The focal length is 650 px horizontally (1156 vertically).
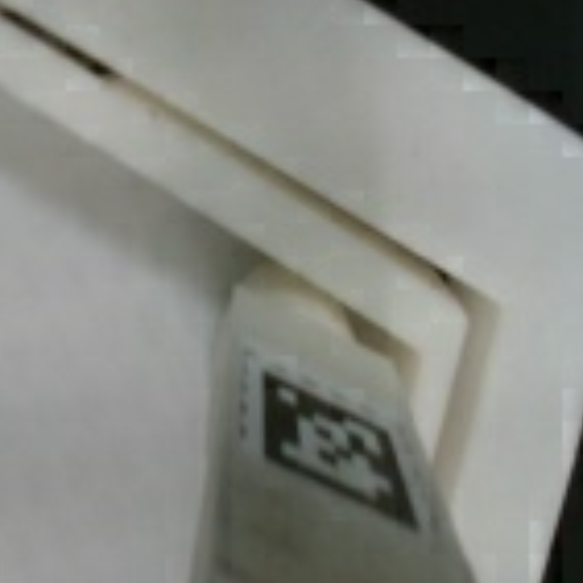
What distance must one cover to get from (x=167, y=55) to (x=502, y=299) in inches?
2.52

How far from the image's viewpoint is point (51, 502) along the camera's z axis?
0.479 feet

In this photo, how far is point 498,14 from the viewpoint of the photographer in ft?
0.462

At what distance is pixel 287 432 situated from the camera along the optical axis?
83 millimetres

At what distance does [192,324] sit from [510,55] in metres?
0.076

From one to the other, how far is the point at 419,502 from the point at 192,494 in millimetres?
76

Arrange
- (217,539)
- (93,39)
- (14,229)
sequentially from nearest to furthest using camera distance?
(217,539)
(93,39)
(14,229)

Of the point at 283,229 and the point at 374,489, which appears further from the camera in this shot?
the point at 283,229

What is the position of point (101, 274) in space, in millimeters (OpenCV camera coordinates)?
(-41, -2, 140)

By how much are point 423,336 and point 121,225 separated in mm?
65

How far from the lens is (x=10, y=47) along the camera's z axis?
0.356ft

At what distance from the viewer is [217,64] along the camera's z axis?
0.111 m

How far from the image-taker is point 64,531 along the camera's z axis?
14.7 cm

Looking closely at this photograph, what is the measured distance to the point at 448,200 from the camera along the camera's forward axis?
11.6cm

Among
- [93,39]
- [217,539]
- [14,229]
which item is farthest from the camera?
[14,229]

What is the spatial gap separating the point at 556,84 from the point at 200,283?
80 mm

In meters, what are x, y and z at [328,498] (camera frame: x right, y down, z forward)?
(0.004, 0.013, 0.075)

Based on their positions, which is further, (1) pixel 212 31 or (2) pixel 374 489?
(1) pixel 212 31

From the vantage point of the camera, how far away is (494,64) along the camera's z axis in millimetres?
142

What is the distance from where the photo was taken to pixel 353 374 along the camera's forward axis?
0.356 feet

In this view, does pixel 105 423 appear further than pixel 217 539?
Yes

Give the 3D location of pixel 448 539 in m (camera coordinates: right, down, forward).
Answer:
(0.019, 0.017, 0.080)

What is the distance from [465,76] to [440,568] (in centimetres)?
5.7
